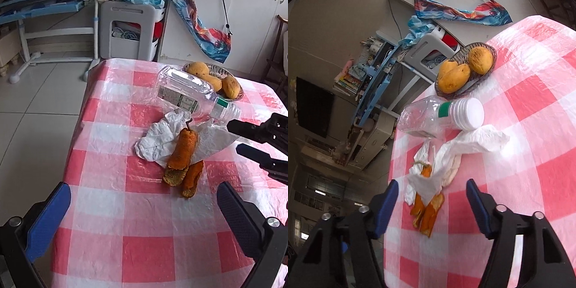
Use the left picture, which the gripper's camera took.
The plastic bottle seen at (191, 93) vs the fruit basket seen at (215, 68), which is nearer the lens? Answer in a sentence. Comparing the plastic bottle seen at (191, 93) and the fruit basket seen at (215, 68), the smaller distance from the camera belongs to the plastic bottle.
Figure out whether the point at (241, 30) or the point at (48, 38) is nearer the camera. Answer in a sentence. Comparing the point at (48, 38) with the point at (241, 30), the nearer to the camera is the point at (241, 30).
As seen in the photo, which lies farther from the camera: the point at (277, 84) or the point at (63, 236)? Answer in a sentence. Between the point at (277, 84) and the point at (63, 236), the one lying at greater depth is the point at (277, 84).
